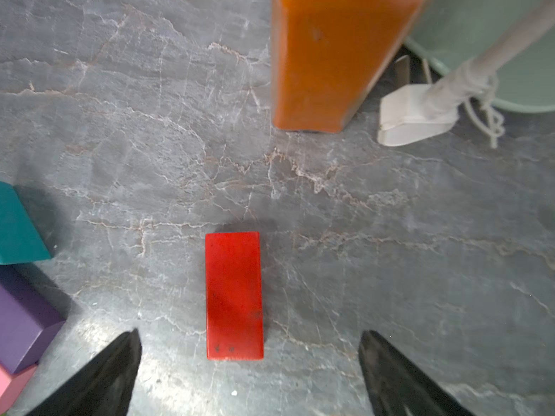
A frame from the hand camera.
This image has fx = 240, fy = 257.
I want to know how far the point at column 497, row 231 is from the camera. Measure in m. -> 0.144m
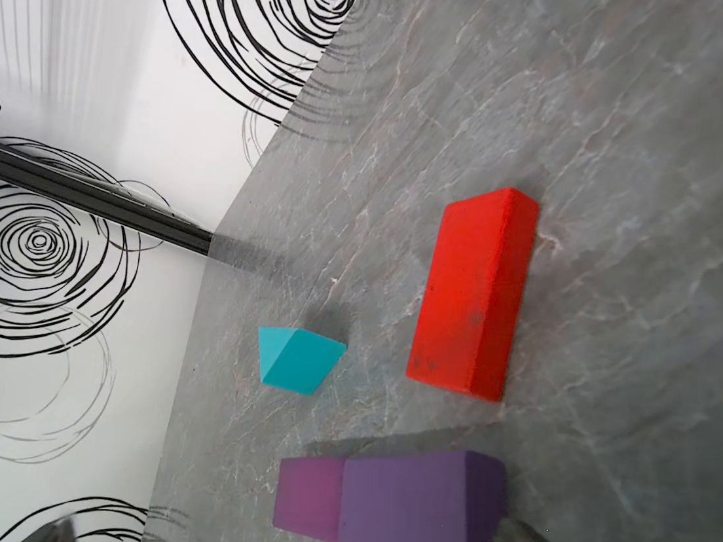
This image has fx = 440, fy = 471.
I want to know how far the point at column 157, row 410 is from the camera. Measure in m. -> 0.602m
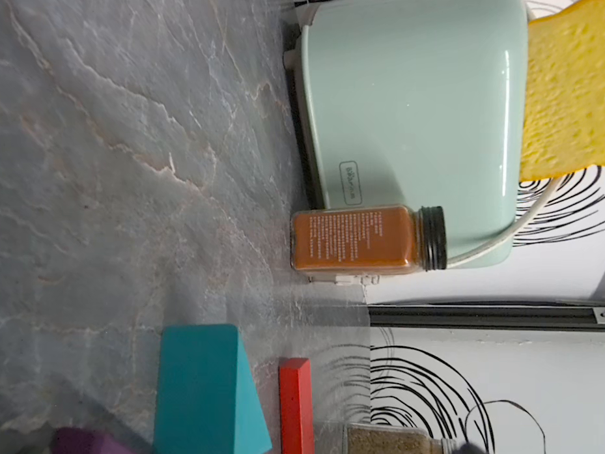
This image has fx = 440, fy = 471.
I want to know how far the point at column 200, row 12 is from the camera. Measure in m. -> 0.196m
